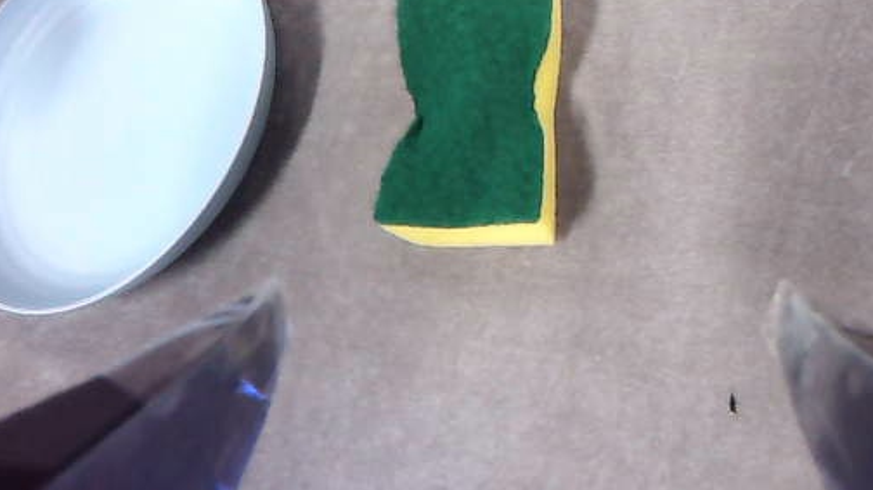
The left/right gap between the gripper fingers and the plate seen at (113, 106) measures 20.8 centimetres to the left.
The horizontal offset in the image from the tool tip to the sponge is 2.2 centimetres to the left.
The plate has a depth from the camera of 39.0 centimetres.
The fingertips would come level with the sponge after a forward move of 15.7 centimetres.
